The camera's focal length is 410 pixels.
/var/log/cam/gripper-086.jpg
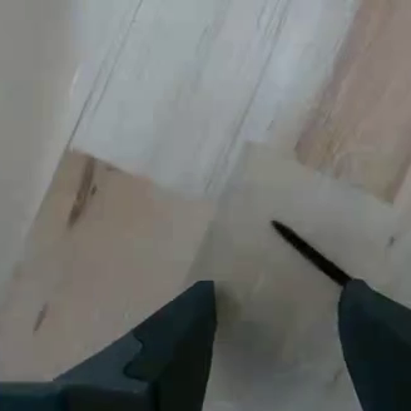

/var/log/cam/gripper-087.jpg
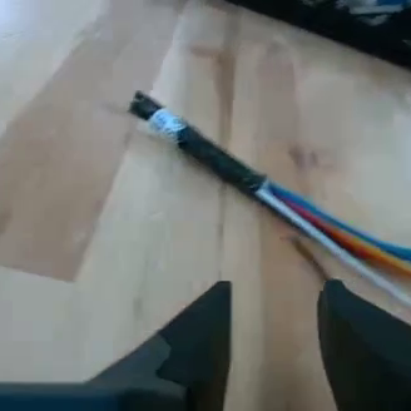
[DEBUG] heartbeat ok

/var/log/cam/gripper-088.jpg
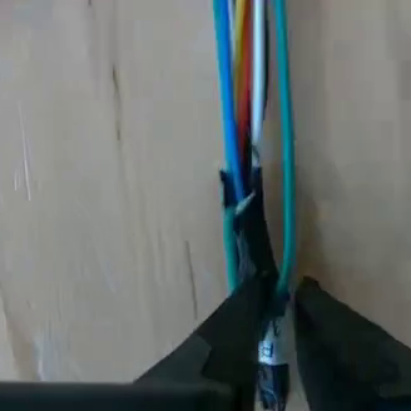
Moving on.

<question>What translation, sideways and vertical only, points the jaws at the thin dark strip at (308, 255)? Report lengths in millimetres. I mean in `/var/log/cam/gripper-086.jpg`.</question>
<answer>Right 8mm, then up 15mm</answer>
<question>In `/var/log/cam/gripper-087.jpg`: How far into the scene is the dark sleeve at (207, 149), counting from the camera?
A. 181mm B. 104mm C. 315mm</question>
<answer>A.</answer>
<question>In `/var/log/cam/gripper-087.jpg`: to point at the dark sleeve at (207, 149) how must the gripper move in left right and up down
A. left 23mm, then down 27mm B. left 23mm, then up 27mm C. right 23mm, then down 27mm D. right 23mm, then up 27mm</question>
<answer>B.</answer>
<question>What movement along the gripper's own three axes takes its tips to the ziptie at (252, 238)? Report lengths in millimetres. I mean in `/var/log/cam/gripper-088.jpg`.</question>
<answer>Left 6mm, then up 17mm, then forward 2mm</answer>
